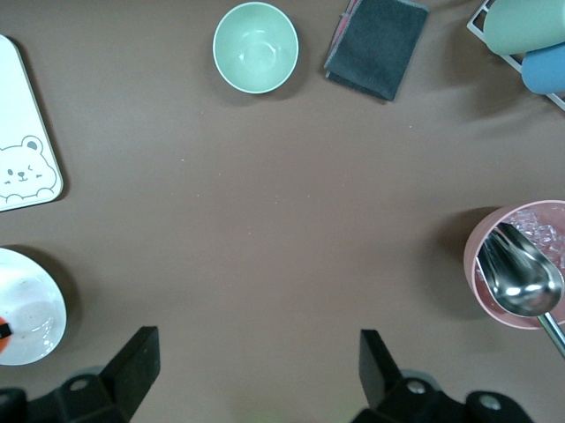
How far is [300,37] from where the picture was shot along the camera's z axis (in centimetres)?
52.2

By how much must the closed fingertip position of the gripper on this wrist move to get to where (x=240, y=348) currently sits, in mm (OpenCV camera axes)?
(-71, 193, 470)

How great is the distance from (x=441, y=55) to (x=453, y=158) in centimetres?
15.9

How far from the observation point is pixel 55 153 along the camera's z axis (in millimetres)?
567

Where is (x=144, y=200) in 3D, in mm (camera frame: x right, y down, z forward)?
(-239, -21, 581)

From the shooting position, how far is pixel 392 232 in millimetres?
581

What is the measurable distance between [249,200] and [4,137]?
0.42 m

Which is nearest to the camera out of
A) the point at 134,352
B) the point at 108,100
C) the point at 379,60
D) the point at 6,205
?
the point at 134,352

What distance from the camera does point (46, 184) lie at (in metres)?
0.57

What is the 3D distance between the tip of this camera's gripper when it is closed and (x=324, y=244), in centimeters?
43.2

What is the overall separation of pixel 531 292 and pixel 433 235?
0.16 m

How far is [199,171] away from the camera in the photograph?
56.8 centimetres

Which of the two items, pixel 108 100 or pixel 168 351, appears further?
pixel 168 351

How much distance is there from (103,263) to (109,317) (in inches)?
4.22

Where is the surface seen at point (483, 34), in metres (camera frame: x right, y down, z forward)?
(0.299, -0.269, 0.510)

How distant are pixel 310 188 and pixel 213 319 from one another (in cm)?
29.8

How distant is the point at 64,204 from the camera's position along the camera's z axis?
586mm

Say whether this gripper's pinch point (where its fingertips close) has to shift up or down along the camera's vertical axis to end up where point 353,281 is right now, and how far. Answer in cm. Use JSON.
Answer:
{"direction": "down", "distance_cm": 6.1}

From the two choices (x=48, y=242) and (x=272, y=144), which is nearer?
(x=272, y=144)

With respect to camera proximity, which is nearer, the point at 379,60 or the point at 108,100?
the point at 379,60

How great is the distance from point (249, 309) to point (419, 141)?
0.41 metres

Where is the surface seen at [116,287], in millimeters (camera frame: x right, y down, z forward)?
(-306, 136, 616)

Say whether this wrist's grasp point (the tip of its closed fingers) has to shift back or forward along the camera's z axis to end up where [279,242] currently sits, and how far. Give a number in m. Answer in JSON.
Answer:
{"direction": "forward", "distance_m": 0.427}

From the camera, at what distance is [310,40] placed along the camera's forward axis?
522 mm

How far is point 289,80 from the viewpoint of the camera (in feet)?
1.75

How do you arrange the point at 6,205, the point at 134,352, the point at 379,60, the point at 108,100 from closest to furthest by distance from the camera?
the point at 134,352, the point at 379,60, the point at 108,100, the point at 6,205

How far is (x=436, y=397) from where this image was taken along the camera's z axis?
10.1cm
